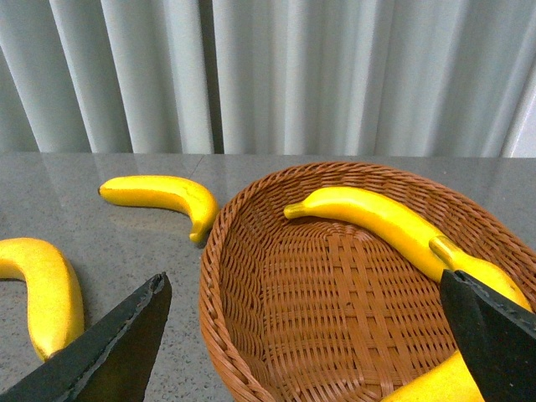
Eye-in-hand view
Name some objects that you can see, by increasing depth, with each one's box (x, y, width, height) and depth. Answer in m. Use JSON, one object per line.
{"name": "yellow banana", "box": [0, 238, 84, 123], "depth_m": 0.249}
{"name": "brown wicker basket", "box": [200, 162, 336, 240], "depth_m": 0.282}
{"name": "yellow banana", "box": [284, 187, 246, 215], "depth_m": 0.310}
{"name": "yellow banana", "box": [99, 175, 120, 67], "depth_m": 0.405}

